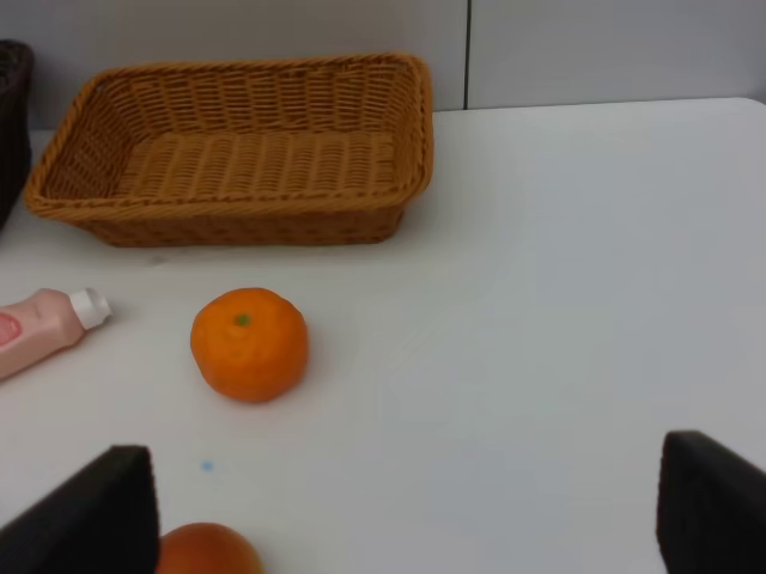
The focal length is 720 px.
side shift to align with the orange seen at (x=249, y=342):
left by 8.1 cm
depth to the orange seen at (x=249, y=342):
42.1 cm
